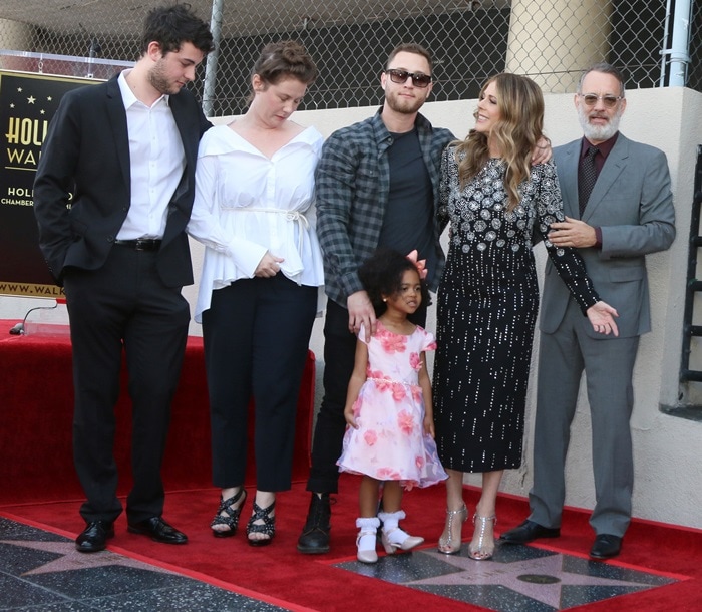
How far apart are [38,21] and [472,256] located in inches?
321

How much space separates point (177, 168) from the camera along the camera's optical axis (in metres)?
3.44

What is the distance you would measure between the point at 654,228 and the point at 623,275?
20 cm

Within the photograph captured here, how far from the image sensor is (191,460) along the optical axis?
4.37 meters

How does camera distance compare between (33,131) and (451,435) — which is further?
(33,131)

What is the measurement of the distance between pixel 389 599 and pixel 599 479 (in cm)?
110

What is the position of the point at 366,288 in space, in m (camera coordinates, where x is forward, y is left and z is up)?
(3.35, -0.05, 0.06)

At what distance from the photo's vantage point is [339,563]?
3258 millimetres

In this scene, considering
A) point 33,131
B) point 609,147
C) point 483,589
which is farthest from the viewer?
point 33,131

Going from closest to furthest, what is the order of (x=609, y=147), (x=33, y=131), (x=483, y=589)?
(x=483, y=589) → (x=609, y=147) → (x=33, y=131)

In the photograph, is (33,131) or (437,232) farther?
(33,131)

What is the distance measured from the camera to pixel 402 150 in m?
3.47

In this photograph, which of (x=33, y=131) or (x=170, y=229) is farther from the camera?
(x=33, y=131)

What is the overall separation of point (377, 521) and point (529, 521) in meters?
0.71

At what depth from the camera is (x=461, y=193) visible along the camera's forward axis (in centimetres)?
336

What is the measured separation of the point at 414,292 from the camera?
3305 mm

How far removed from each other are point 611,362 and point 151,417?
1.60m

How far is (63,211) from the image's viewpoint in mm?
3250

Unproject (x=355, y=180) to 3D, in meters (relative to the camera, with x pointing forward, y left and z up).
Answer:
(3.41, -0.02, 0.42)

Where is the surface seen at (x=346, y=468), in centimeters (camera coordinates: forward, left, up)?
(331, 1, -52)

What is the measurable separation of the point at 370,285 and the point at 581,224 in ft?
2.48

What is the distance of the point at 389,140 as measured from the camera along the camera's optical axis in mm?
3428

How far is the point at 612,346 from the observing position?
3609mm
